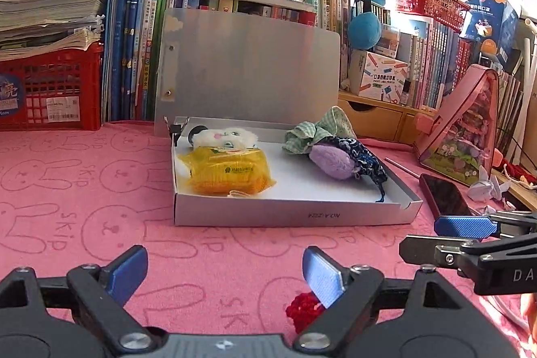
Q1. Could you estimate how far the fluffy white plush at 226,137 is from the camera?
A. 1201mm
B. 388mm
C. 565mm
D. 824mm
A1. B

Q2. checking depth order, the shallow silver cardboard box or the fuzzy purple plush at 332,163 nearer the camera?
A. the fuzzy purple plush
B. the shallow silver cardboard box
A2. B

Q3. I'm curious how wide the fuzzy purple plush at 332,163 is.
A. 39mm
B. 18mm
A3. A

